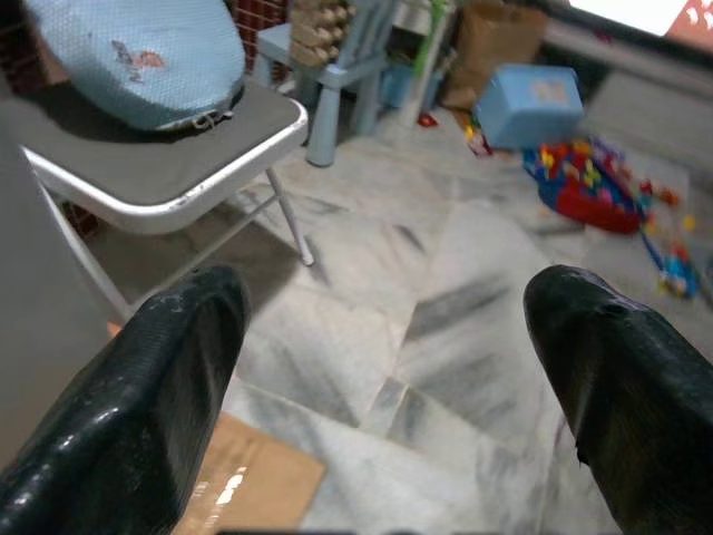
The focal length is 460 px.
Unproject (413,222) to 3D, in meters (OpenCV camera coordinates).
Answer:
(0.147, -0.121, 1.232)

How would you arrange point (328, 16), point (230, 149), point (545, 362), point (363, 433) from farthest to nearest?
point (328, 16) > point (363, 433) > point (230, 149) > point (545, 362)

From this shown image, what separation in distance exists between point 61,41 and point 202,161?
8.07 inches

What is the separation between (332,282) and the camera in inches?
41.07

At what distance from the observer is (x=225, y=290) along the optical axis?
0.277 ft

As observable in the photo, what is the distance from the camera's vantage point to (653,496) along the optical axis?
6.4cm

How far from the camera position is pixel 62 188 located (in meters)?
0.578

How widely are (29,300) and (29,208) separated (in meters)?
0.080

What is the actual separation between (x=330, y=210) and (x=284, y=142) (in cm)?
51.2

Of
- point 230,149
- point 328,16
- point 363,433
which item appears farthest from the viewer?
point 328,16

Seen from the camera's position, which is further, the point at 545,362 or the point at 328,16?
the point at 328,16

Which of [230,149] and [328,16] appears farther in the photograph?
[328,16]

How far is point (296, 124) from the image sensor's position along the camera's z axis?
2.360 ft

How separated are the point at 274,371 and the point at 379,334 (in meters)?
0.235

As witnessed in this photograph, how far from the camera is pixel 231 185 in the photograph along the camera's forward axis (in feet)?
2.054

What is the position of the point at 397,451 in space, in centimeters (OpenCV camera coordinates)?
(6.8, 33.5, 82.1)

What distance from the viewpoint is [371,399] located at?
34.50 inches

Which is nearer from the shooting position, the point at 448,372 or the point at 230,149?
the point at 230,149

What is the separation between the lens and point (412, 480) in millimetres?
792

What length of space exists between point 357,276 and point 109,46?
665 millimetres

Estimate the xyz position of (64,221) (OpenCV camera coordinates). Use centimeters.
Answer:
(-40.1, -6.2, 61.4)

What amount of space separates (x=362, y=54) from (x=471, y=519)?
3.649 ft

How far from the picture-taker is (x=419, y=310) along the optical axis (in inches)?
40.76
